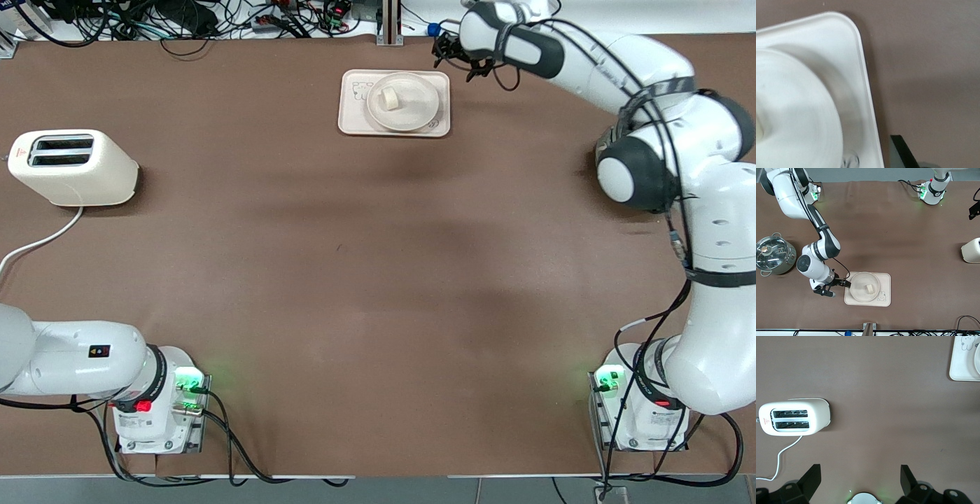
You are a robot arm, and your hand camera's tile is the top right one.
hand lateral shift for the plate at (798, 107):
Left by 3.3 cm.
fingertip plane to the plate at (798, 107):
12.0 cm.
